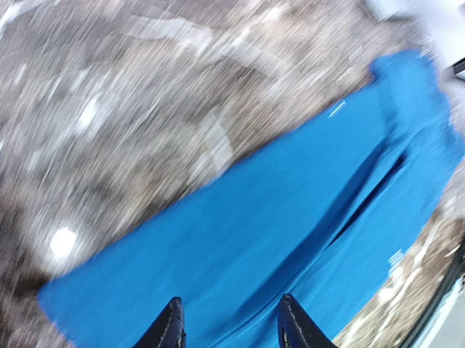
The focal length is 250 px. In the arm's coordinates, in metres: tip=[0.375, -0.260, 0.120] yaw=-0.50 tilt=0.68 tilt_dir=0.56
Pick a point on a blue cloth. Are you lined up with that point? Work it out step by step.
Blue cloth: at (306, 220)
Going straight down, the gripper lands at: (185, 265)
Offset right in the picture: about 0.111 m
Offset up in the picture: about 0.031 m
Picture right, in the arm's axes = (cos(yaw), sin(yaw)) = (cos(-0.50), sin(-0.50)) = (0.878, -0.479)
Picture up, in the arm's axes = (-sin(yaw), cos(yaw)) = (0.479, 0.878)
Move = offset right * picture right + offset up * picture up = 0.111 * (0.878, -0.479) + 0.031 * (0.479, 0.878) = (0.112, -0.026) m
New position = tip + move = (0.375, -0.260) + (0.112, -0.026) = (0.487, -0.286) m
Length of the move = sqrt(0.112^2 + (-0.026)^2) = 0.115 m
Lined up (within 0.02 m)? 0.115 >= 0.02, so no
